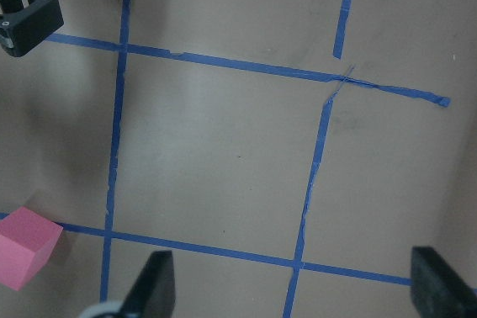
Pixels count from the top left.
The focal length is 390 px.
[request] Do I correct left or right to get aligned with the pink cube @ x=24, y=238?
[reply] left
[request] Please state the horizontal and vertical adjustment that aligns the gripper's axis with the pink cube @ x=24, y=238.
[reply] 28.7 cm to the left; 11.2 cm down
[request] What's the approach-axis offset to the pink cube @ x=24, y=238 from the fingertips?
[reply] 27.6 cm
